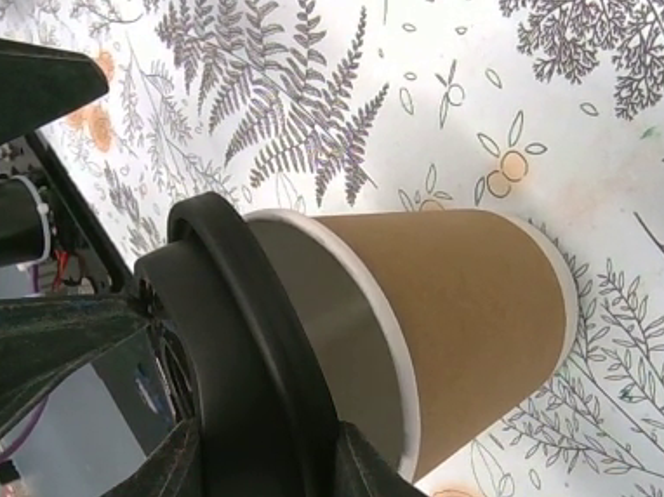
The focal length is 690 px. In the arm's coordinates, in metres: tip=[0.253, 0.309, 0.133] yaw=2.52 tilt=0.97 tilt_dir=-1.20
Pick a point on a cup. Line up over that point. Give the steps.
Cup: at (437, 313)
Where the gripper would land: (559, 317)
Gap right in the picture ≈ 0.006 m (measured in the arm's xy plane; from this camera angle, the point appears left of the landing spot)
Gap up in the picture ≈ 0.020 m
Picture right, in the arm's axes = (cos(yaw), sin(yaw)) = (cos(2.52), sin(2.52)) = (-0.813, 0.582)
Picture up, in the arm's axes = (-sin(yaw), cos(yaw)) = (-0.582, -0.813)
Move = gap right × picture right + gap up × picture up = 0.006 × (-0.813, 0.582) + 0.020 × (-0.582, -0.813) = (-0.017, -0.013) m
Target = tip + move = (0.253, 0.309) + (-0.017, -0.013) = (0.236, 0.296) m
Distance to move = √((-0.017)² + (-0.013)²) = 0.021 m
Lined up to begin with (within 0.02 m)? 0.021 ≥ 0.02, so no
